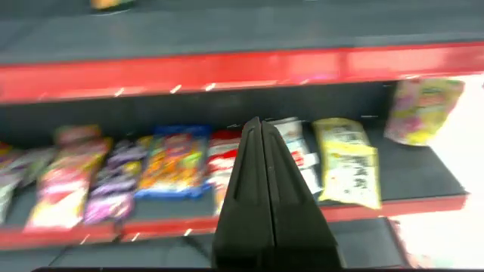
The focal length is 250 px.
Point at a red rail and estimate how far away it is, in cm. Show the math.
Position in the image: (34, 83)
Edge pixels: (240, 53), (242, 87)
Apparent size = sqrt((242 - 240)^2 + (87 - 53)^2) = 34 px
Physical size ≈ 4.1 cm
Depth = focal length * physical size / apparent size = 250 * 4.1 / 34 = 30.1 cm
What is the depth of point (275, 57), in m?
0.296
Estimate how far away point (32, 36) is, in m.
0.339
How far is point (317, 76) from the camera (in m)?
0.307
